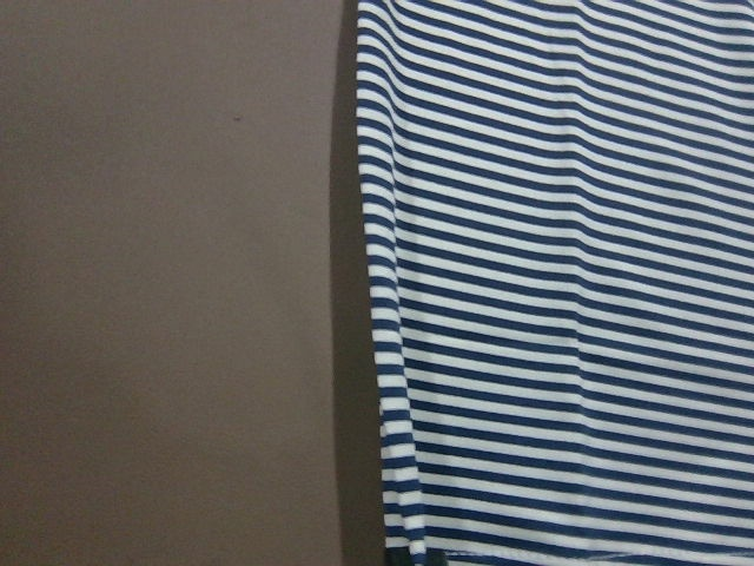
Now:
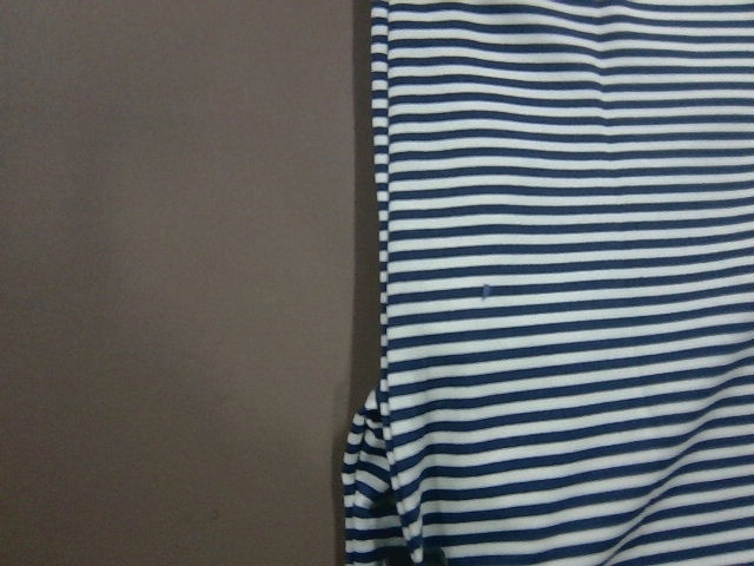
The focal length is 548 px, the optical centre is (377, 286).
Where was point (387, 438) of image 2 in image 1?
moved
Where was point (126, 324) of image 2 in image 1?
out of view
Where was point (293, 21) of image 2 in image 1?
out of view
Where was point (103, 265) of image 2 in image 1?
out of view
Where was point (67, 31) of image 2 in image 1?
out of view
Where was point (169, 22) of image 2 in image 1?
out of view
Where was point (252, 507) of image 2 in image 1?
[270, 117]
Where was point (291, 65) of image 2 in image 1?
out of view
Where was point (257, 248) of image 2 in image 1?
out of view
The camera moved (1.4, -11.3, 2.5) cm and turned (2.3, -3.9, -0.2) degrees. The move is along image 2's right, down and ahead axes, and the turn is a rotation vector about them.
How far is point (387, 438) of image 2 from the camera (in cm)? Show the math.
In image 1: it moved, so can't triangulate
Estimated depth ≈ 15.9 cm
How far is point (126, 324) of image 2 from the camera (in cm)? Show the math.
In image 1: out of view, so can't triangulate
Estimated depth ≈ 16.4 cm
